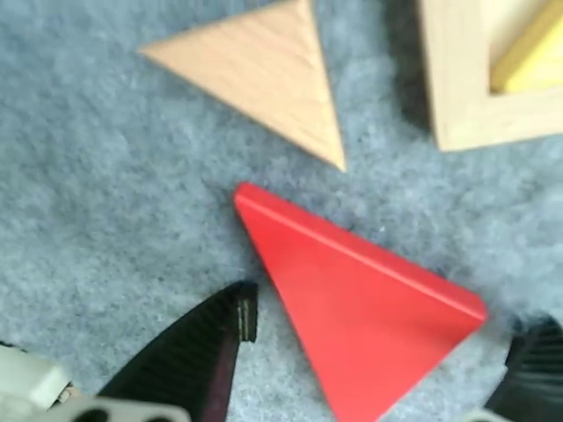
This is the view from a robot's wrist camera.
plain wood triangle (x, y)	(265, 74)
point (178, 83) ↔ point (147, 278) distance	60 millimeters.
